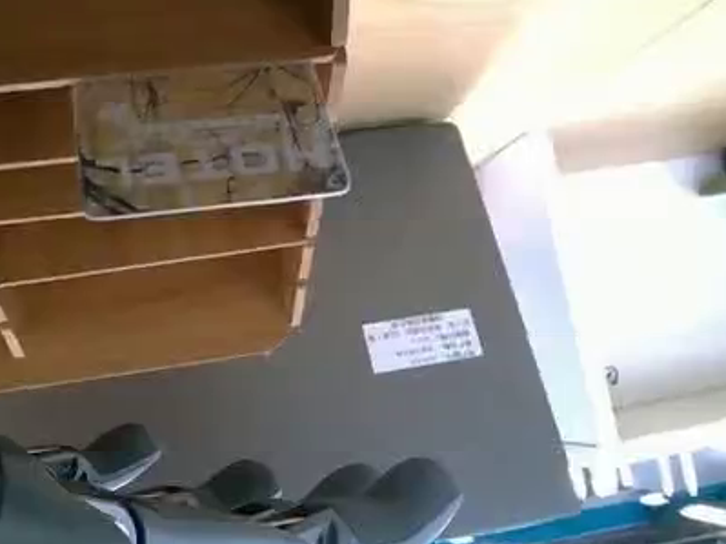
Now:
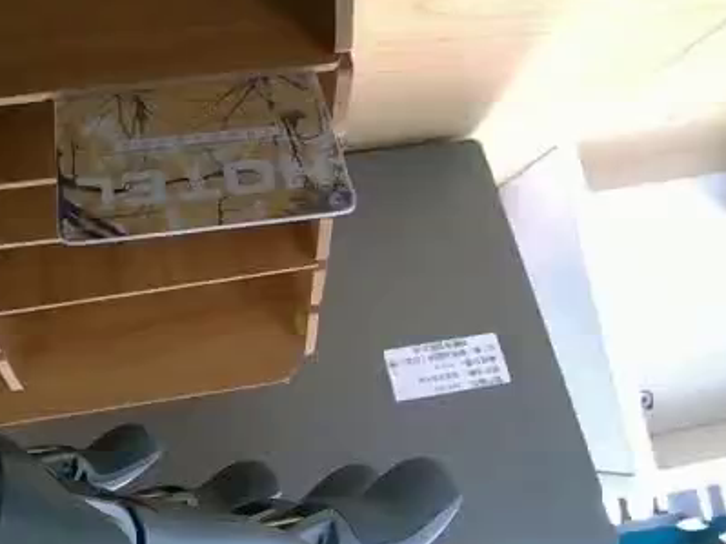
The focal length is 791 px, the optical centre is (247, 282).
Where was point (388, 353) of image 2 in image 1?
[367, 327]
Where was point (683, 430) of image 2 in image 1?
[645, 404]
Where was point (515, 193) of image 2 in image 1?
[489, 175]
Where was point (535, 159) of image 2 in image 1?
[509, 142]
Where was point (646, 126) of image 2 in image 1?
[616, 111]
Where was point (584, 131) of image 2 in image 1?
[557, 117]
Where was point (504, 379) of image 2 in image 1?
[477, 352]
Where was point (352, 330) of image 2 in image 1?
[337, 304]
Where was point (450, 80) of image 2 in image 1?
[431, 67]
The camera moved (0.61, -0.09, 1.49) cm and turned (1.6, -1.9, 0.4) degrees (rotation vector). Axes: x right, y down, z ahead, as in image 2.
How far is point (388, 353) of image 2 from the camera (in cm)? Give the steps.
Match in image 1: (367, 327)
Lens distortion: small
Corrected for the turn = (367, 327) rotated by (-1.6, 1.9, -0.4) degrees = (395, 349)
Shift in x = 395 - 388 = 7 px, too small to triangulate
Depth ≈ 41.5 cm
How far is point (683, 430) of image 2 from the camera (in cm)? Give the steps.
Match in image 1: (645, 404)
Lens distortion: small
Corrected for the turn = (645, 404) rotated by (-1.6, 1.9, -0.4) degrees = (681, 426)
Shift in y = 426 - 430 = -4 px, too small to triangulate
Depth ≈ 68.1 cm
